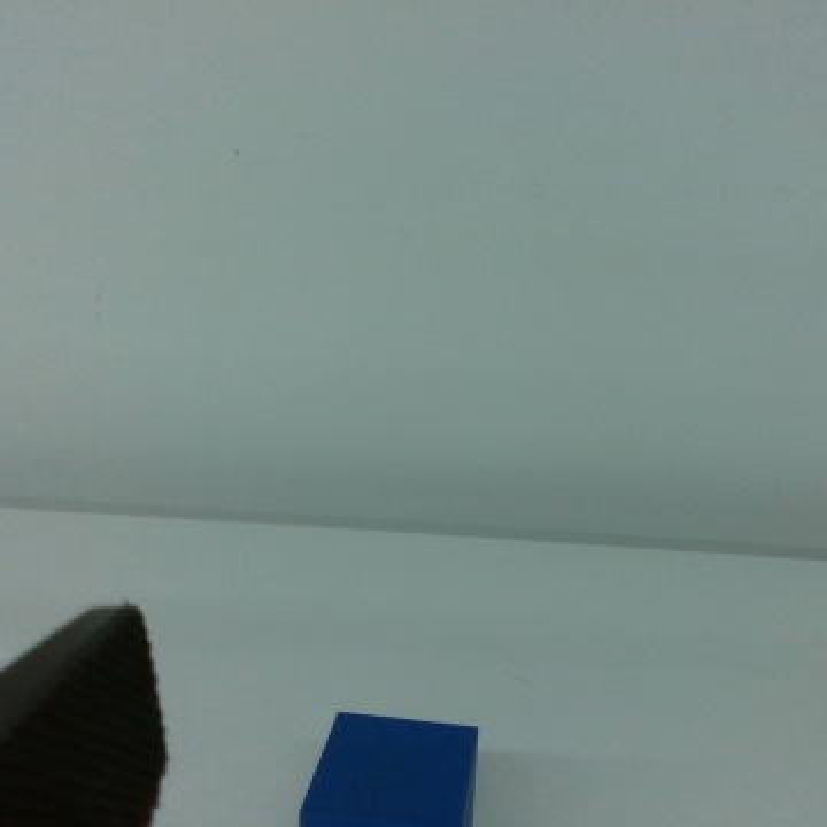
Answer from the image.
With respect to the gripper tips, the lateral displacement of the blue cube is 4.3 cm to the left.
For the arm to point straight at the blue cube, its up/down shift in the gripper's own frame is 17.4 cm down.
